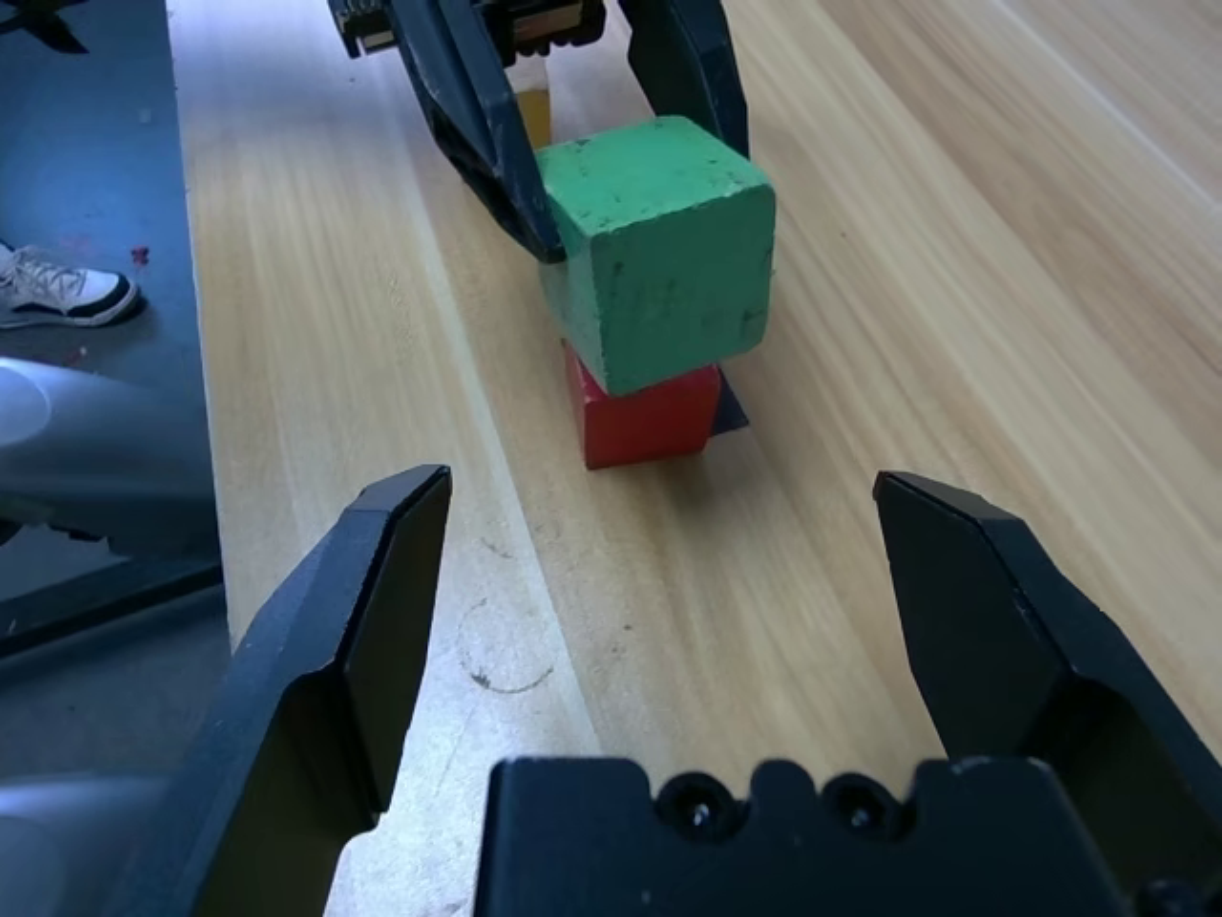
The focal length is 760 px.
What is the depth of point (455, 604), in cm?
22.0
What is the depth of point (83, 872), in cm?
30.2
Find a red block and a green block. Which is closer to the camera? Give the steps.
Red block: pixel (659, 421), depth ≈ 22.4 cm
Green block: pixel (663, 214), depth ≈ 13.9 cm
Depths: 13.9 < 22.4
Closer to the camera: green block
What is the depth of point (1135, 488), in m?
0.238
